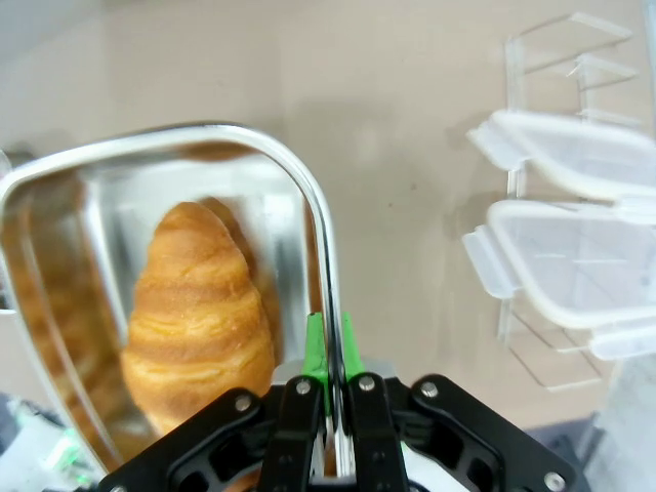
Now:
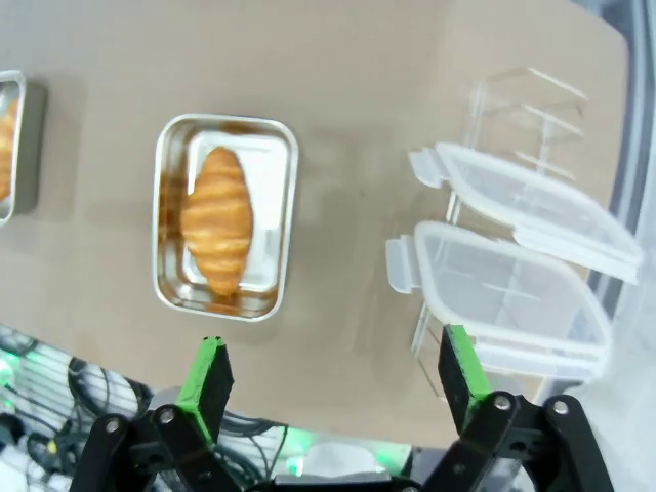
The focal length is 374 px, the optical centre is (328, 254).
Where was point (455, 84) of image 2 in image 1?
[485, 44]
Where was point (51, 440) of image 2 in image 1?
out of view
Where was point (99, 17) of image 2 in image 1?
[70, 64]
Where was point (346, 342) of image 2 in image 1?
[431, 348]
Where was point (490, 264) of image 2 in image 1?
[562, 231]
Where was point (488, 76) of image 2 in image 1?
[516, 28]
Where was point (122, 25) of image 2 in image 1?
[97, 65]
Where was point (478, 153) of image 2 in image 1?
[527, 115]
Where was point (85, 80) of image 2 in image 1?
[73, 135]
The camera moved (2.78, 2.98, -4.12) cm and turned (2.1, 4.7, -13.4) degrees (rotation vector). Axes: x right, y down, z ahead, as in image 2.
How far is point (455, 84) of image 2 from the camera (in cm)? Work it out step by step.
In image 1: (485, 44)
Lens distortion: too large to triangulate
Depth by eye ~ 33.9 cm
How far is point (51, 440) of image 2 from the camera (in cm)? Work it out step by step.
In image 1: out of view, so can't triangulate
Depth by eye ~ 62.2 cm
